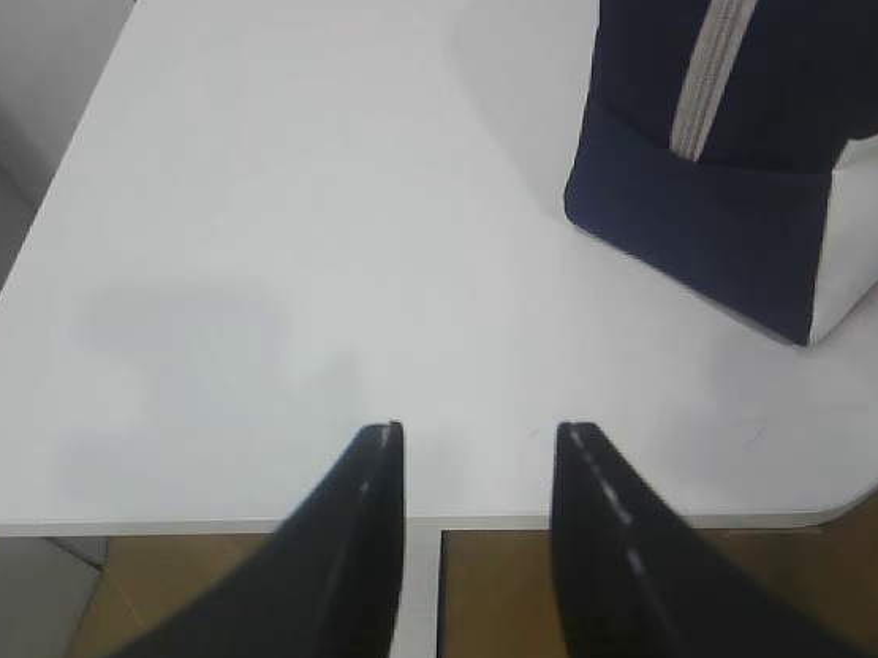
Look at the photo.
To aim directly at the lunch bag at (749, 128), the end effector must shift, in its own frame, up.
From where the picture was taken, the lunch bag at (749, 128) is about 10.1 inches away.
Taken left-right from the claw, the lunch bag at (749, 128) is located 3.5 inches to the right.
